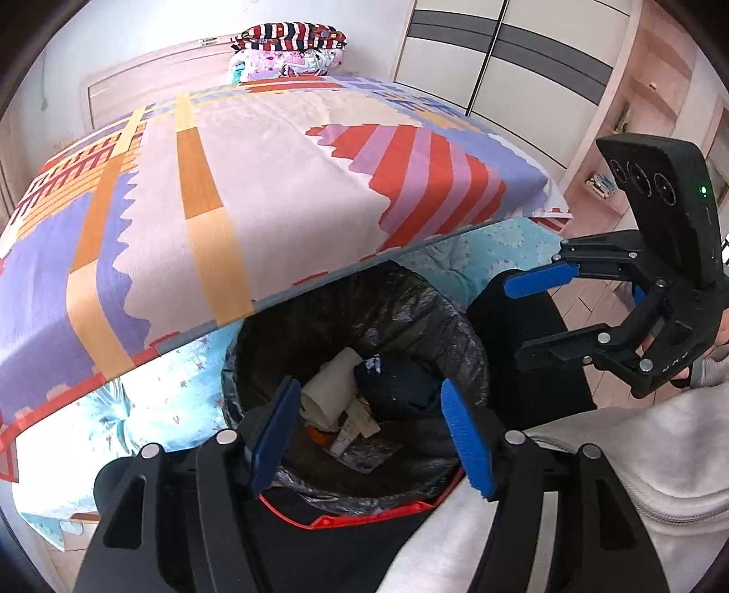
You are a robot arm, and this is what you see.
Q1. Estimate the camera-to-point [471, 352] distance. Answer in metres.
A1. 0.270 meters

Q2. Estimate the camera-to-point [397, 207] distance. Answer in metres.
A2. 0.194 meters

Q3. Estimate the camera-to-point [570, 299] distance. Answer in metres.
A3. 1.364 meters

